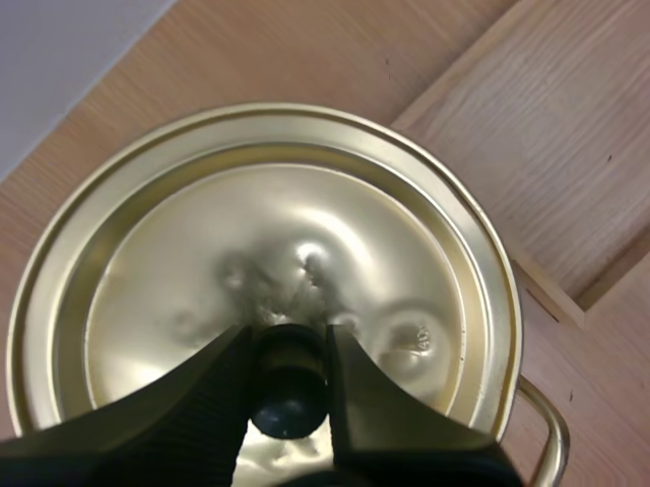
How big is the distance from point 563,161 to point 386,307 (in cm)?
17.6

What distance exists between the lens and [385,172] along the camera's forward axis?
12.0 cm

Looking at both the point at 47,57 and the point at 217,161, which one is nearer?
the point at 217,161

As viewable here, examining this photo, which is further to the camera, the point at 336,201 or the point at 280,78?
the point at 280,78

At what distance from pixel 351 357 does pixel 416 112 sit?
0.164 metres

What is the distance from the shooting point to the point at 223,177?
118 millimetres

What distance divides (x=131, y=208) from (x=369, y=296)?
0.251ft

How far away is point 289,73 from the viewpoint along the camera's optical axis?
0.788 ft

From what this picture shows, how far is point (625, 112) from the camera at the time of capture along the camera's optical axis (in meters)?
0.233

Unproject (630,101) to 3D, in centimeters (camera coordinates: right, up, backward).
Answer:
(17.8, 8.3, -23.3)

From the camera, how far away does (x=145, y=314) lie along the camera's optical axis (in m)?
0.123

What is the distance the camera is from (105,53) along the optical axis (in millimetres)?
238

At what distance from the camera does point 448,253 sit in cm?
12.6

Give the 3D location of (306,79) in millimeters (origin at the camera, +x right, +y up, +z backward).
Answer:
(-16, 99, -240)

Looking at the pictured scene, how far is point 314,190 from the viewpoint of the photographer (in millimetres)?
120

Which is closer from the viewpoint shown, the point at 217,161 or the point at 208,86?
the point at 217,161

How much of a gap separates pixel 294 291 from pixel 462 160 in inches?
6.11
